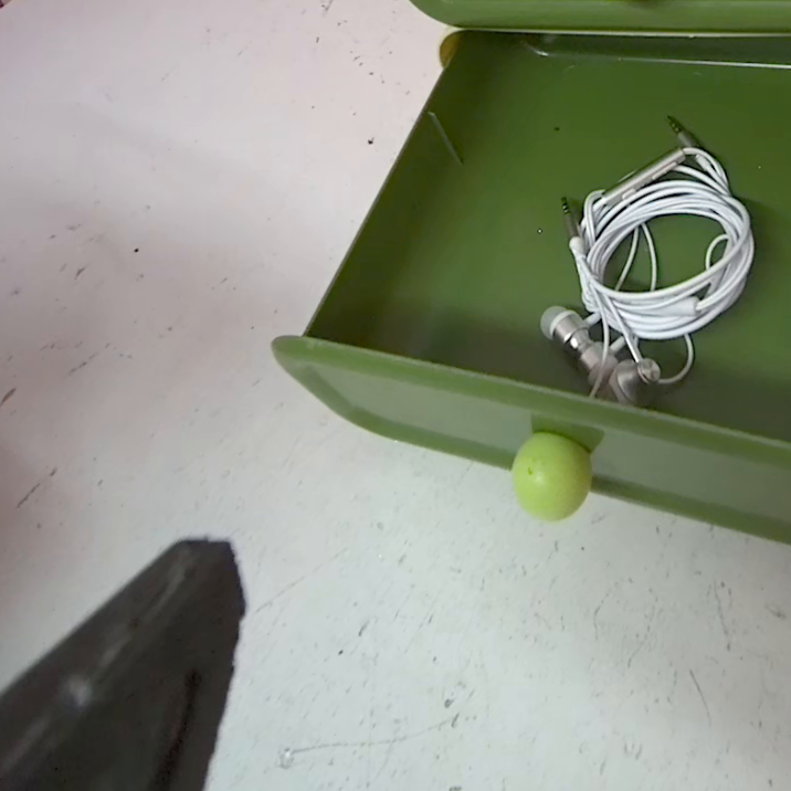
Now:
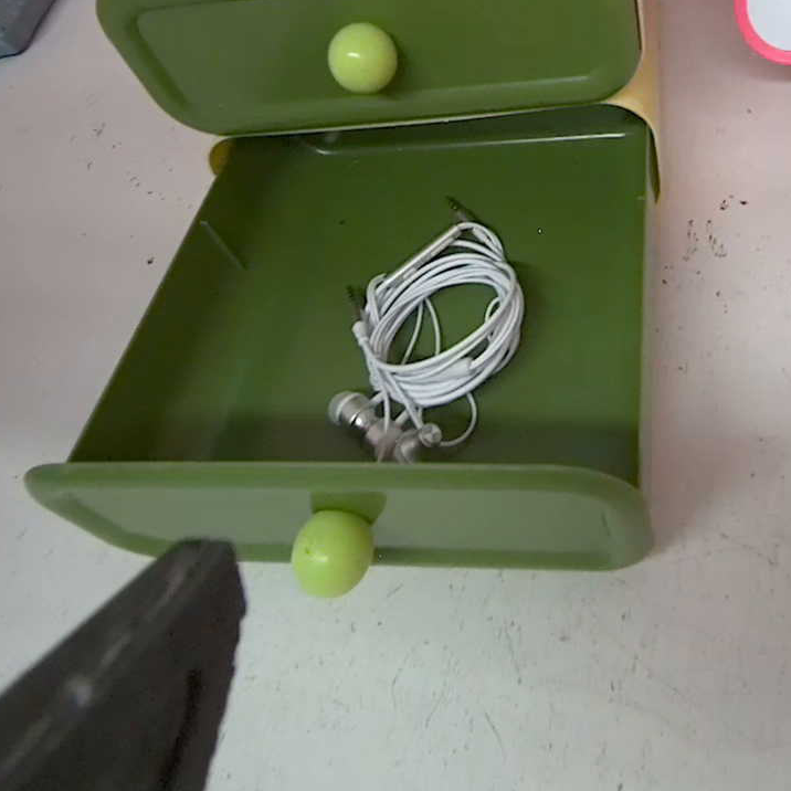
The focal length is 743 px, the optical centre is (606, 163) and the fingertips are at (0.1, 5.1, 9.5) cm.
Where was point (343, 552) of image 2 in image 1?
[563, 478]
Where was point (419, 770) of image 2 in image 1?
[619, 708]
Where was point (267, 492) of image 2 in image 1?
[490, 404]
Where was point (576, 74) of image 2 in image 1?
out of view
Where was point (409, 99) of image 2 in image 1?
[662, 9]
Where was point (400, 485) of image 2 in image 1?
[621, 425]
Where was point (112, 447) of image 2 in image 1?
[341, 326]
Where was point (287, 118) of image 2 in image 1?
[527, 16]
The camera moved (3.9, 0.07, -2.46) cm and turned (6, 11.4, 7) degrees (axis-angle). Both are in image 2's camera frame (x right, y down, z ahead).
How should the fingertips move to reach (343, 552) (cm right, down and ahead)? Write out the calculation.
Same point in image 1: (563, 478)
Lens distortion: small
With the camera's turn undone = (563, 478) rotated by (-6, -11.4, -7) degrees = (452, 598)
Disparity in x = 452 − 343 = 109 px
Pixels from centre = 452 − 606 = -154 px
Depth = (focal length × move right − pixels from centre × move ahead) / disparity = (743 × 3.9 − (-154) × (-2.46)) / 109 = (2897.7 − 378.84) / 109 = 2518.86 / 109 = 23.1 cm
Right of the camera ≈ -8.1 cm
Down from the camera ≈ 11.3 cm
From the fingertips = (right, down, depth) − fingertips = (-8.1, 11.3, 23.1) − (0.1, 5.1, 9.5) = (-8.2, 6.2, 13.6) cm
Would closing now pinch that exact spot? no
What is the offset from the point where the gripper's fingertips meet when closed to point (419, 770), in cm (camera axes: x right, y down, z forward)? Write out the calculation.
Same point in image 1: (619, 708)
Lens distortion: small
With the camera's turn undone = (619, 708) rotated by (-6, -11.4, -7) degrees = (543, 846)
Disparity in x = 543 − 419 = 124 px
Pixels from centre = 543 − 606 = -63 px
Depth = (focal length × move right − pixels from centre × move ahead) / disparity = (743 × 3.9 − (-63) × (-2.46)) / 124 = (2897.7 − 154.98) / 124 = 2742.72 / 124 = 22.1 cm
Right of the camera ≈ -5.5 cm
Down from the camera ≈ 16.9 cm
From the fingertips = (right, down, depth) − fingertips = (-5.5, 16.9, 22.1) − (0.1, 5.1, 9.5) = (-5.6, 11.8, 12.6) cm
Would closing now pinch that exact spot? no
